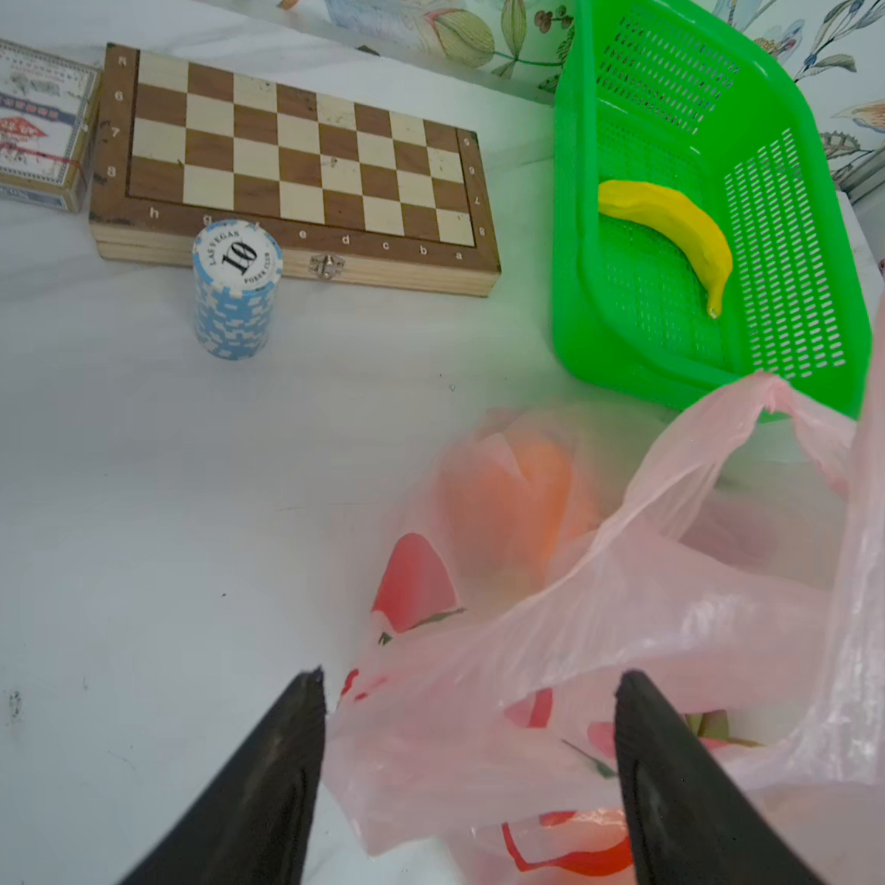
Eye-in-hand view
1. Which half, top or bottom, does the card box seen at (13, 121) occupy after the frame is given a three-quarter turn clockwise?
Bottom.
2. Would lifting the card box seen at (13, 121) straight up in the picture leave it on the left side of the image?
Yes.
